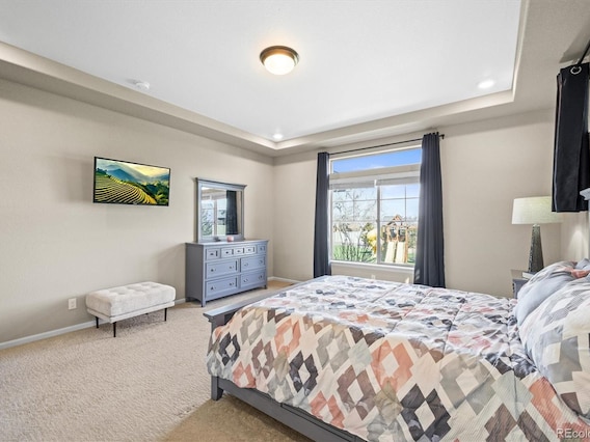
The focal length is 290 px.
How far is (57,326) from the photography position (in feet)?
10.4

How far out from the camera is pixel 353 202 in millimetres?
5393

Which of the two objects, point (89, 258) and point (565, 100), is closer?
point (565, 100)

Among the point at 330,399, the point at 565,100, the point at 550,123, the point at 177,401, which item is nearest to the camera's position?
the point at 330,399

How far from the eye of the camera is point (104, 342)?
294cm

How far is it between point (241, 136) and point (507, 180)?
4.00 m

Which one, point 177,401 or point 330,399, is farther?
point 177,401

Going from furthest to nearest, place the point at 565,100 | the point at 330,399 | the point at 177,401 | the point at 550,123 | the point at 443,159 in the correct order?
the point at 443,159 > the point at 550,123 > the point at 565,100 > the point at 177,401 > the point at 330,399

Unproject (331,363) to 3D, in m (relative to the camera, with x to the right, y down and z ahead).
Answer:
(0.20, 0.78, 1.57)

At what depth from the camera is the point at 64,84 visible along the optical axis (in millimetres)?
2956

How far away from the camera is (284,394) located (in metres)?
1.66

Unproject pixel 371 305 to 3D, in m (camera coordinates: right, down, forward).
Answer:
(0.57, 0.63, 2.14)

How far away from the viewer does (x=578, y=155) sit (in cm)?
244

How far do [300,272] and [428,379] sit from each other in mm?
4511

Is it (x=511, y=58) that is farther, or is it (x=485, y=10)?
(x=511, y=58)

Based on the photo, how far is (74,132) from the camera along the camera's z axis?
10.9 feet

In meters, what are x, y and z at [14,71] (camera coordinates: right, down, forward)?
(-2.69, -1.44, 2.70)

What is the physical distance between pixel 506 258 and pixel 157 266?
4.88 m

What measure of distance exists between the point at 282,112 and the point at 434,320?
3364mm

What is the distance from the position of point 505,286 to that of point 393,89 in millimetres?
3026

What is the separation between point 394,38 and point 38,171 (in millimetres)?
3829

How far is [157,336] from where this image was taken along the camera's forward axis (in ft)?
10.2

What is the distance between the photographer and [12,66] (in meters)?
2.63
